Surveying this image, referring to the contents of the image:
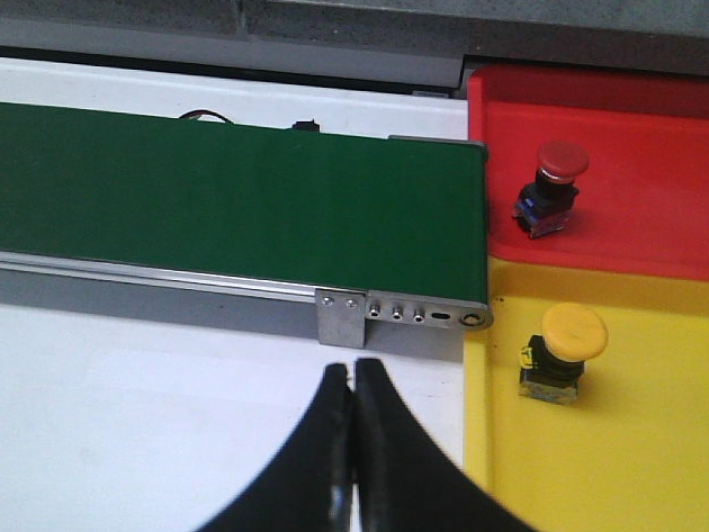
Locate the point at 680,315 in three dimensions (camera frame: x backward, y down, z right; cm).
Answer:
(-42.0, 3.7, 24.3)

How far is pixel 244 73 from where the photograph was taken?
59.8 centimetres

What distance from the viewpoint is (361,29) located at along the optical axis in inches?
20.64

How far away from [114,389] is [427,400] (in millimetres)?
214

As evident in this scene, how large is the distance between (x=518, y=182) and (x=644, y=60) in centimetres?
16.3

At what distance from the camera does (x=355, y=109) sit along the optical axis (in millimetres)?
568

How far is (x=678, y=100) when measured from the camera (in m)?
0.55

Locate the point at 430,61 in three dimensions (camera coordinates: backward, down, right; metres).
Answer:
(-0.557, -0.207, 0.077)

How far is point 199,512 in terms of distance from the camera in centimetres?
33.7

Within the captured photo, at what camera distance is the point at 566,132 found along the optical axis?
1.799 ft

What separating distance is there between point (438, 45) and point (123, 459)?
43.7 centimetres

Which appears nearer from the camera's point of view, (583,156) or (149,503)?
(149,503)

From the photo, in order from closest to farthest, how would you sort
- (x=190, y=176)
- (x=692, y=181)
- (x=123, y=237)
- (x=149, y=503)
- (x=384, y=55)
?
1. (x=149, y=503)
2. (x=123, y=237)
3. (x=190, y=176)
4. (x=692, y=181)
5. (x=384, y=55)

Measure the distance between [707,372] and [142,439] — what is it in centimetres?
38.6

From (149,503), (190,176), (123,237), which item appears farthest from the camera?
(190,176)

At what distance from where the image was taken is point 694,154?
52.9 cm

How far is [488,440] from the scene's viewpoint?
34.8cm

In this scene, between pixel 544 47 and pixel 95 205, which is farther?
pixel 544 47

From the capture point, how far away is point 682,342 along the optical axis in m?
0.41

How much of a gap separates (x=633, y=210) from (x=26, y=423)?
1.621ft

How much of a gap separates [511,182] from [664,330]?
0.17m

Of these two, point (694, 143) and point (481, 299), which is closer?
point (481, 299)

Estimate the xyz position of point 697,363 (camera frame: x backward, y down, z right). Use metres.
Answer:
(-0.397, 0.069, 0.241)
